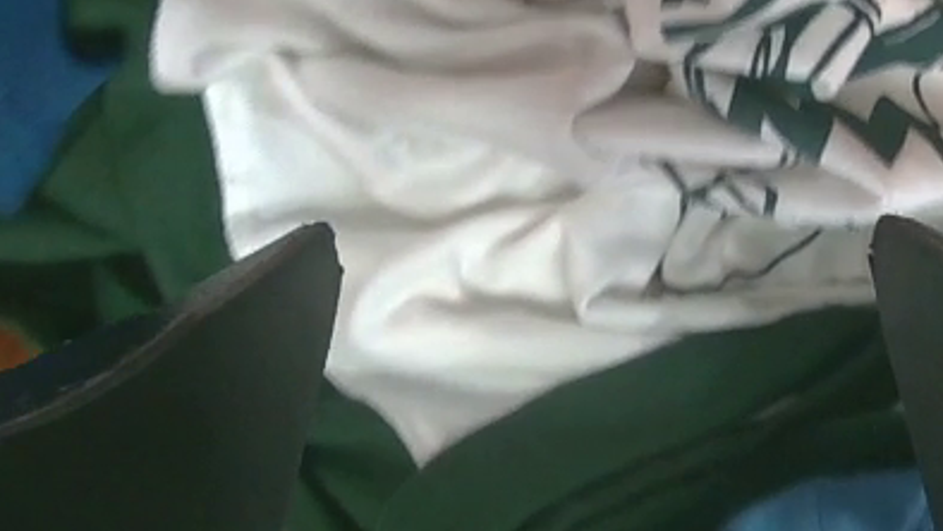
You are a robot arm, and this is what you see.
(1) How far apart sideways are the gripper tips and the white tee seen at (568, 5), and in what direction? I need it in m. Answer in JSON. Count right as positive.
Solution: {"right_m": -0.007}
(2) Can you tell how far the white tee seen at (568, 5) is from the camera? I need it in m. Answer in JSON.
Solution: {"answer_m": 0.186}
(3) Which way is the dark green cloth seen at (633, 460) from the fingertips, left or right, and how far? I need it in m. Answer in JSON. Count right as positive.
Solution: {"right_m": 0.006}
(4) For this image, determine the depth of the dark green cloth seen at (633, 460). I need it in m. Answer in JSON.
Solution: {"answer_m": 0.212}
